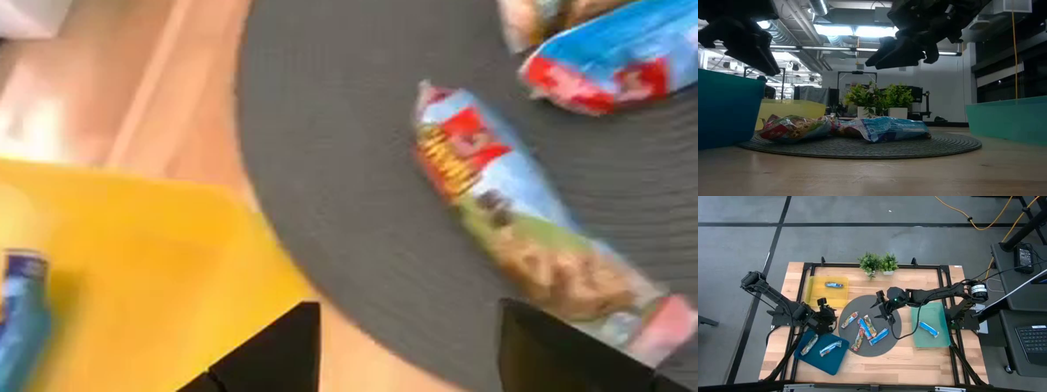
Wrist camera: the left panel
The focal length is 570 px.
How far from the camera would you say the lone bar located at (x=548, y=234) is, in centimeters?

19.7

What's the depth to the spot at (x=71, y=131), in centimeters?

33.6

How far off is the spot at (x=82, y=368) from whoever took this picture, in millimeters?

264

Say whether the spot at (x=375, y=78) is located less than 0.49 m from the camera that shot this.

Yes.

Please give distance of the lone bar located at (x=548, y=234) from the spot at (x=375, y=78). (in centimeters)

11.9

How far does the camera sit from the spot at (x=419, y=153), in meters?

0.235

